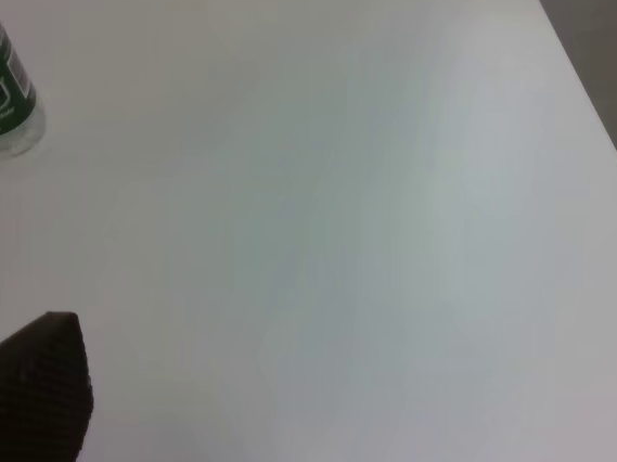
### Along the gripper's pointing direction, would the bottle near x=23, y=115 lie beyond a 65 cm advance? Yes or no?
no

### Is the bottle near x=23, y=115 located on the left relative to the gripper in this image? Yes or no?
yes

